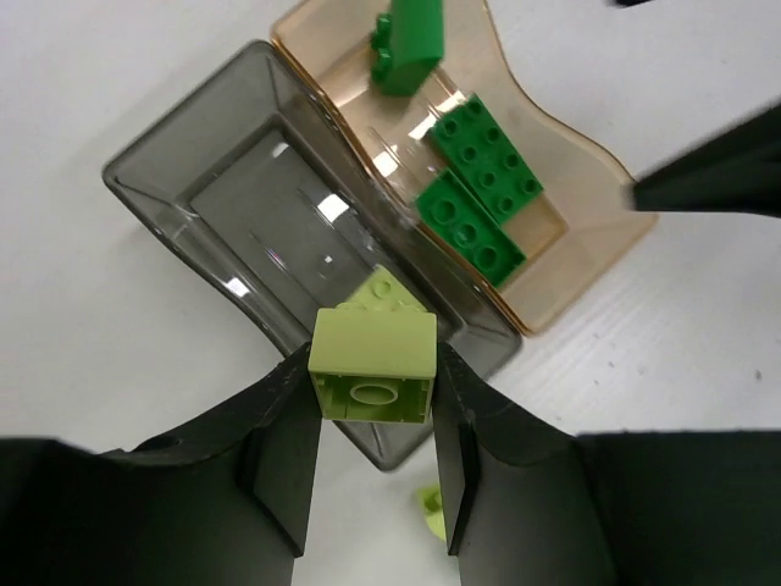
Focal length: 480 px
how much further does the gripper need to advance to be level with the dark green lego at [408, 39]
Approximately 132 millimeters.

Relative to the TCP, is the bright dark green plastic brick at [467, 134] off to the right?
Yep.

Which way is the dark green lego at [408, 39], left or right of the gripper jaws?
Right.

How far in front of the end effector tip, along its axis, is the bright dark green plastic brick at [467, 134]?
Approximately 135 millimeters.

